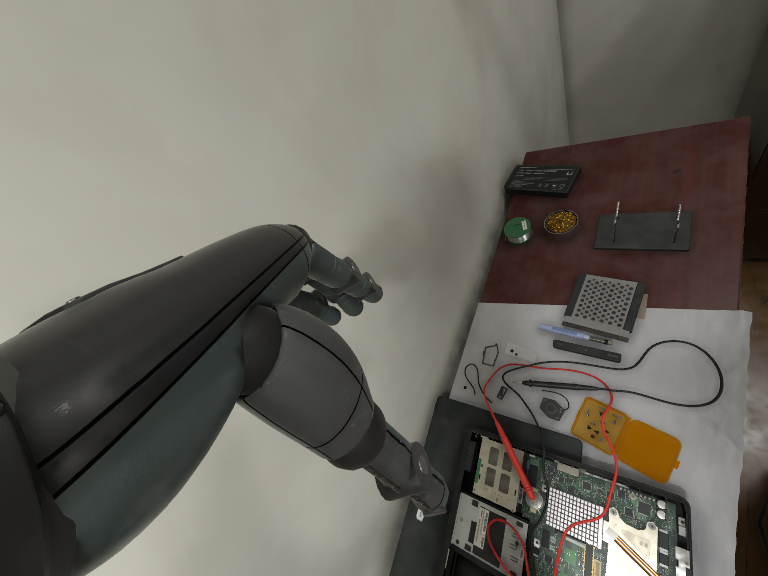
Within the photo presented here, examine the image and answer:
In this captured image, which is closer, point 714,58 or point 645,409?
point 645,409

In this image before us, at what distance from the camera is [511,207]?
28.14 inches

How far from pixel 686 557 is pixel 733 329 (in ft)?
0.978

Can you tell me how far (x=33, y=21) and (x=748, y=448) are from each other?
4.820 ft

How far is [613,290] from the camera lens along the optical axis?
513 millimetres

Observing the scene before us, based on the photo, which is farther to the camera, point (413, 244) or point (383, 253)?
point (413, 244)

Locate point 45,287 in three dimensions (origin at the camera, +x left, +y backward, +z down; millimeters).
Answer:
(201, -178, 0)

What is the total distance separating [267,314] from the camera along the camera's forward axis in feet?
0.287

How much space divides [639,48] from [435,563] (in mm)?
1466

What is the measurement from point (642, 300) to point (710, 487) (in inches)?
10.09

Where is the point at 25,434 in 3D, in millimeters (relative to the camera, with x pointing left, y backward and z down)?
(52, -43, 21)

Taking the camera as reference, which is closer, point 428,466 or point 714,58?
point 428,466

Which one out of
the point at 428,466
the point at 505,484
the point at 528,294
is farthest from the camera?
the point at 528,294

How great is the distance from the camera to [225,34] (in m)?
0.237

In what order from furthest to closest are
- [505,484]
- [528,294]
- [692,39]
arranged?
1. [692,39]
2. [528,294]
3. [505,484]

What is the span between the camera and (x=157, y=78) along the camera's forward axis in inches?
8.17

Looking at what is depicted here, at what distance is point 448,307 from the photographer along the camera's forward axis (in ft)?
1.926

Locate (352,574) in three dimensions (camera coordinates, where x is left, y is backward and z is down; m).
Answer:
(0.046, -0.443, 0.423)

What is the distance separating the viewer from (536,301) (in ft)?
1.901

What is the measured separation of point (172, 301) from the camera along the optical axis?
6.8 cm

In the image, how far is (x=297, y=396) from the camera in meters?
0.086

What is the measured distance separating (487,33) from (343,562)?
93.6cm

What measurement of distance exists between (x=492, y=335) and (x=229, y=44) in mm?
567
